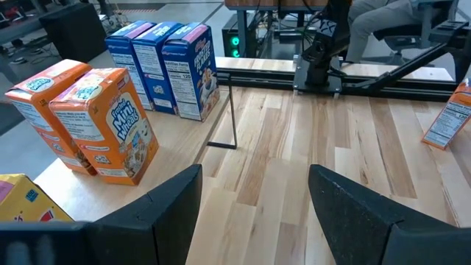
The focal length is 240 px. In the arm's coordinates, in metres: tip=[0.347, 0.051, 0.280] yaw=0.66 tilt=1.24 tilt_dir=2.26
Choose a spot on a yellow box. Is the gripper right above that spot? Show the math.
Yellow box: at (26, 205)
Going straight down, the gripper lands: below the picture
Gap right in the picture ≈ -0.151 m
Gap up in the picture ≈ 0.016 m
Picture right, in the arm's axes = (cos(yaw), sin(yaw)) = (cos(0.66), sin(0.66)) = (0.790, 0.613)
Picture up, in the arm's axes = (-sin(yaw), cos(yaw)) = (-0.613, 0.790)
Move = gap right * picture right + gap up * picture up = -0.151 * (0.790, 0.613) + 0.016 * (-0.613, 0.790) = (-0.129, -0.080) m
Target = tip + move = (0.347, 0.051) + (-0.129, -0.080) = (0.218, -0.029) m
Length of the move = sqrt((-0.129)^2 + (-0.080)^2) = 0.152 m
Lined up (within 0.02 m)? 0.152 >= 0.02, so no
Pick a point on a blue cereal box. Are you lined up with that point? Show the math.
Blue cereal box: at (187, 50)
Going straight down, the gripper lands: below the picture
Gap right in the picture ≈ -0.073 m
Gap up in the picture ≈ 0.219 m
Picture right, in the arm's axes = (cos(yaw), sin(yaw)) = (cos(0.66), sin(0.66)) = (0.790, 0.613)
Picture up, in the arm's axes = (-sin(yaw), cos(yaw)) = (-0.613, 0.790)
Move = gap right * picture right + gap up * picture up = -0.073 * (0.790, 0.613) + 0.219 * (-0.613, 0.790) = (-0.192, 0.128) m
Target = tip + move = (0.347, 0.051) + (-0.192, 0.128) = (0.155, 0.179) m
Length of the move = sqrt((-0.192)^2 + 0.128^2) = 0.231 m
Lined up (within 0.02 m)? 0.231 >= 0.02, so no
